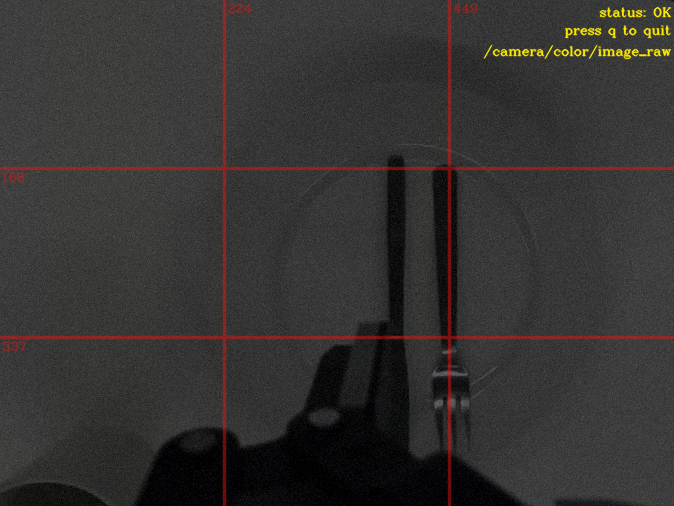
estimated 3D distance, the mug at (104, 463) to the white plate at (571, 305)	30.0cm
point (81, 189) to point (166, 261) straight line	6.5cm
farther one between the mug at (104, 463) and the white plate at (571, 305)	the white plate
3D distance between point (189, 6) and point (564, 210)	26.7cm
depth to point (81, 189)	44.9cm
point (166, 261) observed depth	45.5cm
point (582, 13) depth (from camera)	43.7cm
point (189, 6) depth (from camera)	43.5cm
